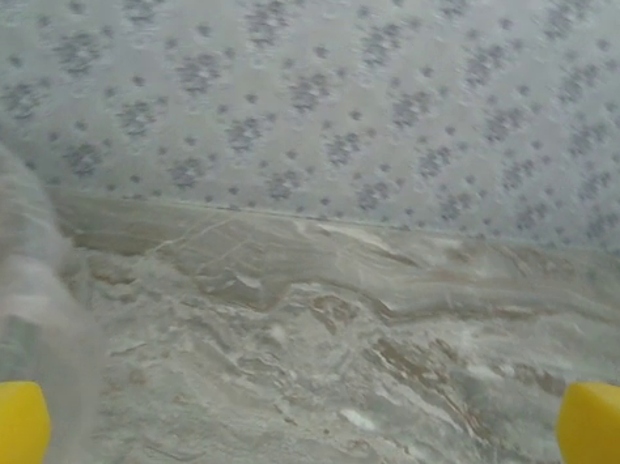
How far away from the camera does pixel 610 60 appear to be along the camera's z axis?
0.551 m

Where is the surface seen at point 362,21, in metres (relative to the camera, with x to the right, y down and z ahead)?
(0.051, -0.204, 0.492)

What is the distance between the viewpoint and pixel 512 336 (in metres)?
0.588

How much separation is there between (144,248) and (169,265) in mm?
35

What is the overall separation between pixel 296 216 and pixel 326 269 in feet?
0.296

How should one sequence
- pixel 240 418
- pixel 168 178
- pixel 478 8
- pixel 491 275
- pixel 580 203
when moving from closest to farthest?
pixel 240 418 → pixel 478 8 → pixel 168 178 → pixel 491 275 → pixel 580 203

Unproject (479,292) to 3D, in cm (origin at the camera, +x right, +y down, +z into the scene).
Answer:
(20.4, 7.3, 62.9)

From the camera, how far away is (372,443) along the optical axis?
0.456m

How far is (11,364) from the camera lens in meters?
0.146

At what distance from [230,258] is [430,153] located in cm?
26.7

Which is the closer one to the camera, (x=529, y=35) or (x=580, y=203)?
(x=529, y=35)

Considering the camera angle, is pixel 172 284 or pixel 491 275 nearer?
pixel 172 284

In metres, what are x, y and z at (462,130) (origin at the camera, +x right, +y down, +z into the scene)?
(0.176, -0.118, 0.595)

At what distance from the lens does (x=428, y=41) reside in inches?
20.21

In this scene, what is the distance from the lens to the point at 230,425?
0.435 metres

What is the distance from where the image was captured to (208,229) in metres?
0.591

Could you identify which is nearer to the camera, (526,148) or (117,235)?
(117,235)

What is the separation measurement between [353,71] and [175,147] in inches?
8.39

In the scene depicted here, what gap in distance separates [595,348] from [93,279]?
1.854 ft

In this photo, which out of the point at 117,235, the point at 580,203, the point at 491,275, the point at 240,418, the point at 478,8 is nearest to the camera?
the point at 240,418

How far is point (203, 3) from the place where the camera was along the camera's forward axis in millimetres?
463

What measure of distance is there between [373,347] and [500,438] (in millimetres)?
144

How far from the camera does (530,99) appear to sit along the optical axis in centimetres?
57.5
